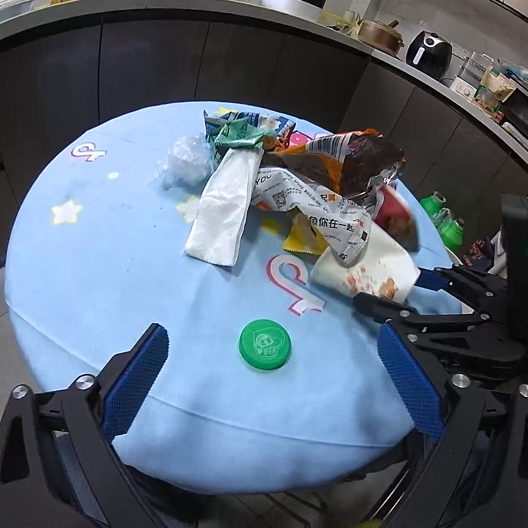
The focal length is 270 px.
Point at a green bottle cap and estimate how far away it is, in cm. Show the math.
Pixel: (265, 344)
Endpoints: (237, 345), (291, 345)
Size in the image = 291 - 237 = 54 px
Physical size: about 3.8 cm
Depth = focal length * physical size / size in the image = 270 * 3.8 / 54 = 19.0 cm
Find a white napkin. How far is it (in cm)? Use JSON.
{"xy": [223, 205], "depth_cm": 21.9}
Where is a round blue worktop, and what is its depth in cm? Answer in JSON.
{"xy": [108, 274], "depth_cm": 18.2}
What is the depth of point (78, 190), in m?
0.22
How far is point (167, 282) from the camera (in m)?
0.20
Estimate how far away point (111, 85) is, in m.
0.55
